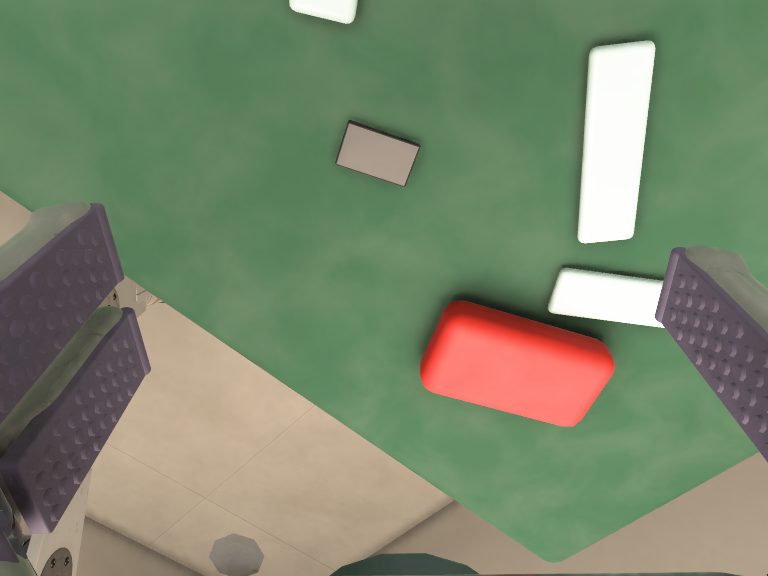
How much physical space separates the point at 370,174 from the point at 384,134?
2.1cm

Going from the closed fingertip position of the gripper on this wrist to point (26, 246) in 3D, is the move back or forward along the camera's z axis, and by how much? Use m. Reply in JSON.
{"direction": "back", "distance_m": 0.030}

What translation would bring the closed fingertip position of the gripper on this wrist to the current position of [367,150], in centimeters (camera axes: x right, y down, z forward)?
(-1.0, -6.5, 14.3)

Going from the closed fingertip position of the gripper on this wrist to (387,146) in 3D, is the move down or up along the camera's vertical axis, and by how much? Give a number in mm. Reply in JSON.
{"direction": "up", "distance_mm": 66}

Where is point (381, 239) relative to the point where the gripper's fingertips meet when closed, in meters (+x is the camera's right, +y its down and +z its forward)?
(-0.004, -0.025, 0.171)

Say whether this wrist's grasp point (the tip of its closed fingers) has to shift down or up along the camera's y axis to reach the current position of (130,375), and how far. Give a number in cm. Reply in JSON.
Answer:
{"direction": "down", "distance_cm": 2.0}

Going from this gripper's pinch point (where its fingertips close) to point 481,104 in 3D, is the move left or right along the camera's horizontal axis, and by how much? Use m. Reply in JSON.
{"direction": "right", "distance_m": 0.043}

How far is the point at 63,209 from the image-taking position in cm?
11.5

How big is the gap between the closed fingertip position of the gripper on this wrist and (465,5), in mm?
169

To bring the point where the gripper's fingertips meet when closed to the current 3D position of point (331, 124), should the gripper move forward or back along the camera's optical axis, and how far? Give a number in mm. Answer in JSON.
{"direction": "forward", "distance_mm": 141}

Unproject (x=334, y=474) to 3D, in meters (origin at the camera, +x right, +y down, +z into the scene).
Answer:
(-0.129, 0.486, 1.520)

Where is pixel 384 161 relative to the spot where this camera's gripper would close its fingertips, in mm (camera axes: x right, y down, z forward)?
(-2, -60, 145)

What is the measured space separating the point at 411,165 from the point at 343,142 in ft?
0.11

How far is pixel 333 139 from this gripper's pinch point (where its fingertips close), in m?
0.16

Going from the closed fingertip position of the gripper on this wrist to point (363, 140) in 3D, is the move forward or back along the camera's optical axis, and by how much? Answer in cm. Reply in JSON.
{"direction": "forward", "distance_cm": 14.0}

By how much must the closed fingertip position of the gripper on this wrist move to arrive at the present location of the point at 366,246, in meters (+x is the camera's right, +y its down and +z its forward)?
(-0.011, -0.021, 0.173)

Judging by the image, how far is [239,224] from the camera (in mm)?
300

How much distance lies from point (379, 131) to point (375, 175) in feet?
0.07

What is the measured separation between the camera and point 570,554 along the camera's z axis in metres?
0.44

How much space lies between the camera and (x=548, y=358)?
1.014ft
